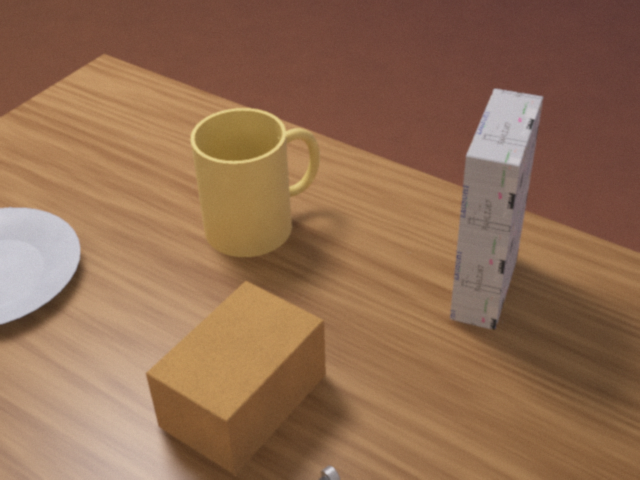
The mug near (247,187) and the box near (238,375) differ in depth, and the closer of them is the box.
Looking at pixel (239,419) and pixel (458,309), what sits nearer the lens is pixel (239,419).
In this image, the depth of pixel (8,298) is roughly 78 cm.
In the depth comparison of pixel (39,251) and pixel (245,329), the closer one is pixel (245,329).
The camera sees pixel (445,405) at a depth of 69 cm.
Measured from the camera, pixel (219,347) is 65 cm away.
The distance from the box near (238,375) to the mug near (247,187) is 19 cm.
